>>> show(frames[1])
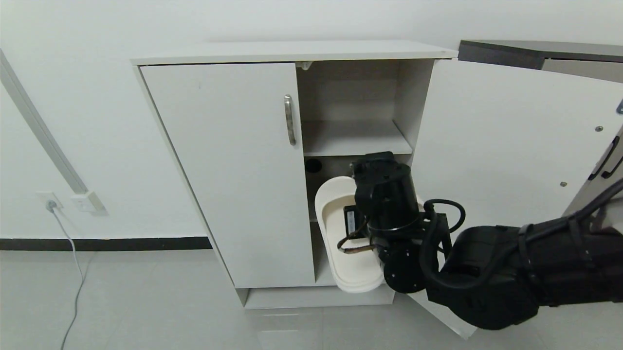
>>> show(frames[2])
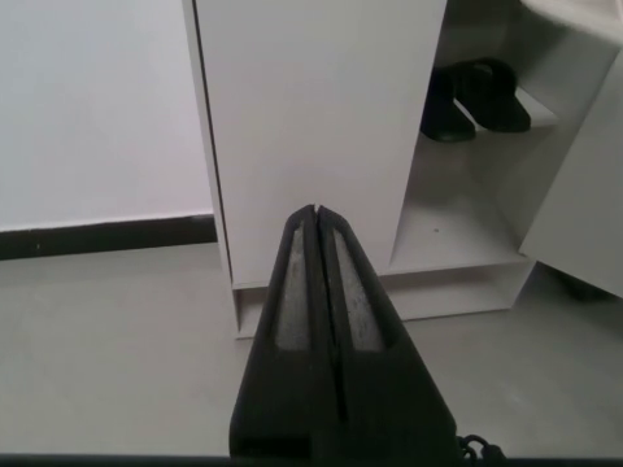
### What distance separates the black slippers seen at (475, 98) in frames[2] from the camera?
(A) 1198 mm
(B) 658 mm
B

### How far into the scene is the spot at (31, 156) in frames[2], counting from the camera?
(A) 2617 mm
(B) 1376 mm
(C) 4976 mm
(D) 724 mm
D

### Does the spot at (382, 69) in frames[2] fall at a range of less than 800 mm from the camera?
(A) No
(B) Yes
B

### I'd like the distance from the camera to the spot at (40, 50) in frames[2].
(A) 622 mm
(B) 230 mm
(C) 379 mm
A

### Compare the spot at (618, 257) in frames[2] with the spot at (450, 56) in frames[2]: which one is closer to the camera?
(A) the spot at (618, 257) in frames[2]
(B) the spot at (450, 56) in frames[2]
A

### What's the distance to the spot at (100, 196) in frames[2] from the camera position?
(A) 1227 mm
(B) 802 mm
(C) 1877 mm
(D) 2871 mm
B

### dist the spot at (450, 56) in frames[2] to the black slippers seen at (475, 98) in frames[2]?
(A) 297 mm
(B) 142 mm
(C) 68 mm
B

